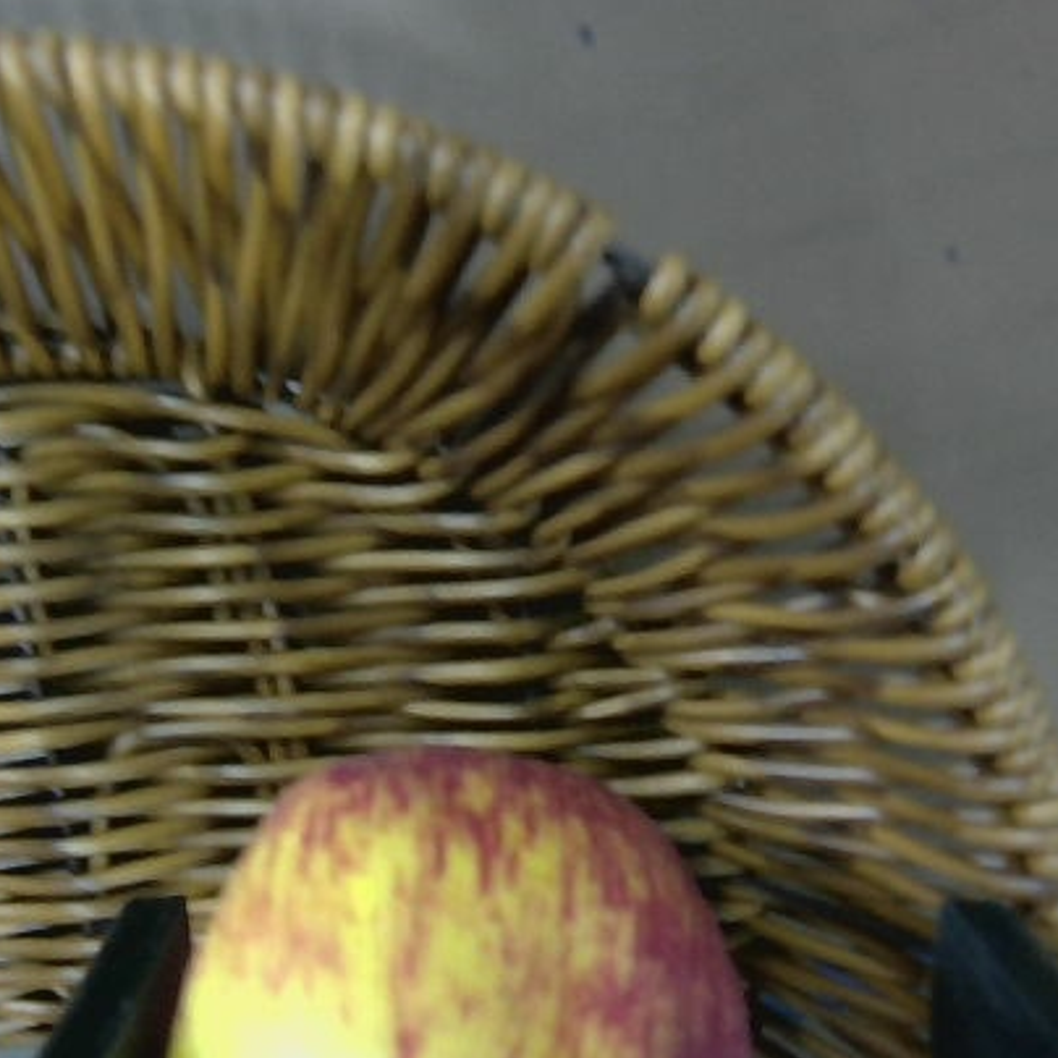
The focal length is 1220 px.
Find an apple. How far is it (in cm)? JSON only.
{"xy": [462, 959], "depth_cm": 12.1}
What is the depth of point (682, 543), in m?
0.159
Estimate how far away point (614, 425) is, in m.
0.150
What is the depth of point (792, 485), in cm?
14.5
